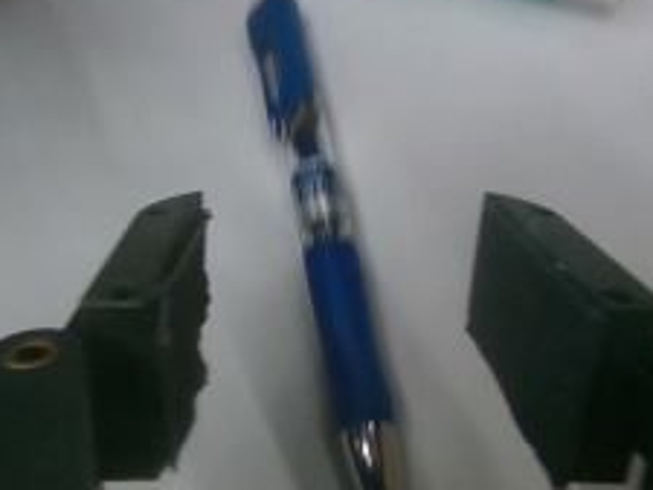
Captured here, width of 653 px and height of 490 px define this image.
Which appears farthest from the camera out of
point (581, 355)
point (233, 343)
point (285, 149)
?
point (285, 149)

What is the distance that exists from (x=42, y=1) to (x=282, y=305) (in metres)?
0.144

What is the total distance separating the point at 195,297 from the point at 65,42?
141 millimetres

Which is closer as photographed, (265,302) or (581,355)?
(581,355)

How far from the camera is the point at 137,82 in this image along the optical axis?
0.177 metres

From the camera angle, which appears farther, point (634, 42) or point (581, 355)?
point (634, 42)

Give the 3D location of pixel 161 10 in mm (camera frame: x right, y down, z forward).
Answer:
(-52, -74, 192)

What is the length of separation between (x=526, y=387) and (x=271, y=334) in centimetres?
6.2

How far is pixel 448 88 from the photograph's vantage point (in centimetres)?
16.4

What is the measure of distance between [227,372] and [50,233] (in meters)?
0.061

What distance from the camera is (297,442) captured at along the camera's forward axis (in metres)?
0.122

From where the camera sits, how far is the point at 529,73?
0.536ft

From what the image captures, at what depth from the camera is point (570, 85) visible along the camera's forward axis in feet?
0.526

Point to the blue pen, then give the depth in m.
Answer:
(323, 242), 0.132 m

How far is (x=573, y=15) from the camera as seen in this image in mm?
172

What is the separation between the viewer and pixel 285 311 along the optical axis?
0.447ft

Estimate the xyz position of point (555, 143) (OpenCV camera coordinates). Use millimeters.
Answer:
(54, -24, 152)

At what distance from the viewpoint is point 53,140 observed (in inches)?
6.63
